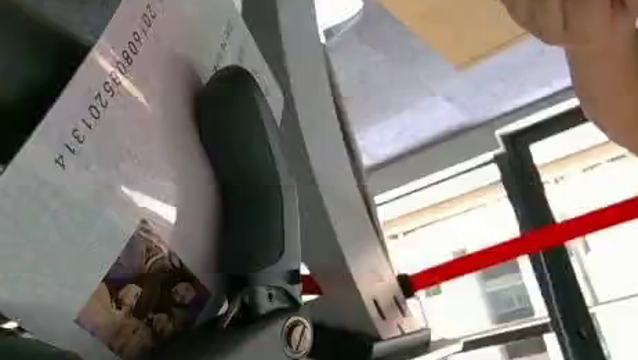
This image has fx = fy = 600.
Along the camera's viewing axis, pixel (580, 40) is 44.9 centimeters out.
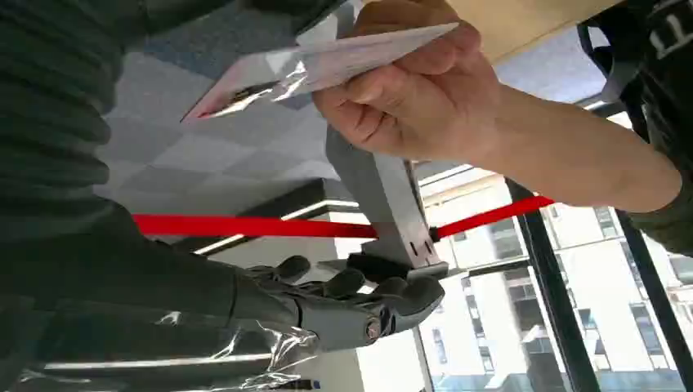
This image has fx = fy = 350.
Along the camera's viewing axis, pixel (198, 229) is 74.5 centimeters out.
